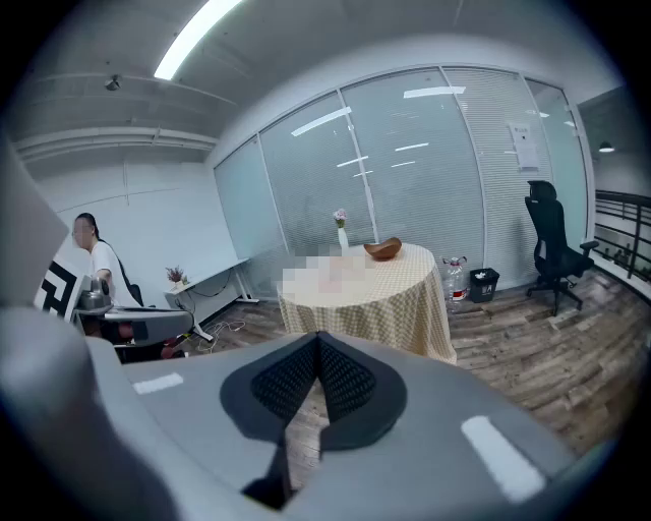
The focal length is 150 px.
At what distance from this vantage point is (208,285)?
1.85m

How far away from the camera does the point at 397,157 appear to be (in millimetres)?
1156

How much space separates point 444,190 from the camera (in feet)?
3.59

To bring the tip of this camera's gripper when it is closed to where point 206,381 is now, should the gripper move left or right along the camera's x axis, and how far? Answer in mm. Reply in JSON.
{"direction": "left", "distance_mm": 41}

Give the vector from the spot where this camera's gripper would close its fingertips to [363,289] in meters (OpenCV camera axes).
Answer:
(0.172, 0.074, 0.523)

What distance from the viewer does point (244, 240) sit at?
7.146 feet

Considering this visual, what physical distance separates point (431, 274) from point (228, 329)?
89.60 inches

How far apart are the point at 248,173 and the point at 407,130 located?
1898mm

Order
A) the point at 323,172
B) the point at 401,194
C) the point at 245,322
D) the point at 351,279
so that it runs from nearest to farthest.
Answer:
the point at 351,279
the point at 401,194
the point at 323,172
the point at 245,322

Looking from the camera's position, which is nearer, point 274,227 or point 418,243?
point 418,243

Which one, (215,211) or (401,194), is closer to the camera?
(401,194)

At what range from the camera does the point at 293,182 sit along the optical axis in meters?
1.60

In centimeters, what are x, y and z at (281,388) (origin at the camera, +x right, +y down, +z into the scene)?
(-2.3, 6.9, 6.7)

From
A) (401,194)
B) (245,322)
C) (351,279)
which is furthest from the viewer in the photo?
(245,322)

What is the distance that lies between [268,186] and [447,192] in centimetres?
192.4

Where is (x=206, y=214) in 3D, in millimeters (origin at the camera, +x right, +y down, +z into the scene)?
(-1786, -688, 1958)

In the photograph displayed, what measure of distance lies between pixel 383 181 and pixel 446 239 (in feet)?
2.62

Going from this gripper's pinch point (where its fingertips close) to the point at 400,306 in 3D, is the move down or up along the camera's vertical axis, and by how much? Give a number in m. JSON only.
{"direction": "down", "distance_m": 0.131}

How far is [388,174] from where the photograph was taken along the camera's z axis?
1.24 m

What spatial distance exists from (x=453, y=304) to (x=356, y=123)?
6.503 ft

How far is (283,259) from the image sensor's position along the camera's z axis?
201.2cm

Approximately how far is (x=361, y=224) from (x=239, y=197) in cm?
174.2

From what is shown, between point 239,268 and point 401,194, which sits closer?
point 401,194

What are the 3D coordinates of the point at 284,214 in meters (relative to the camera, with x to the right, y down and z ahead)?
(-0.483, -0.545, 1.780)

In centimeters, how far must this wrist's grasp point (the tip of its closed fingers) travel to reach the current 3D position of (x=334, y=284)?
65.2

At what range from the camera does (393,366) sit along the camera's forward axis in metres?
0.06

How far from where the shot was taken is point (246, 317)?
6.460ft
